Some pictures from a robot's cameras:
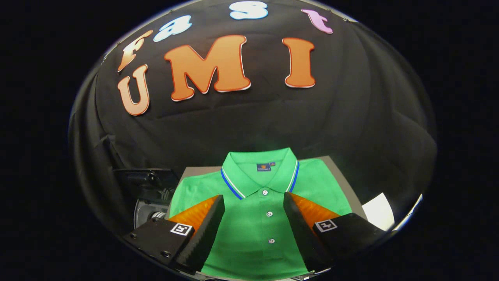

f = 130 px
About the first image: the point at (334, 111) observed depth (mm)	527
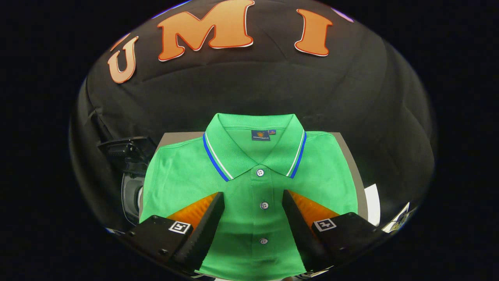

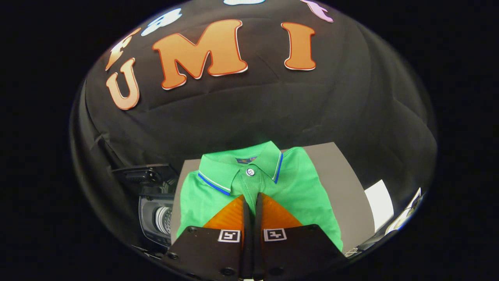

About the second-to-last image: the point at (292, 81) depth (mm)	423
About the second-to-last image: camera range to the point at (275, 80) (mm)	424
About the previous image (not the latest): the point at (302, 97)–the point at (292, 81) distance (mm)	99
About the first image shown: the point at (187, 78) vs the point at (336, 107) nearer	point at (187, 78)
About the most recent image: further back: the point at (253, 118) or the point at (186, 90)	point at (253, 118)
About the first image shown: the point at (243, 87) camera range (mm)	447
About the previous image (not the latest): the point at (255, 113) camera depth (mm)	565
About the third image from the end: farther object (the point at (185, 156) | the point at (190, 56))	point at (185, 156)
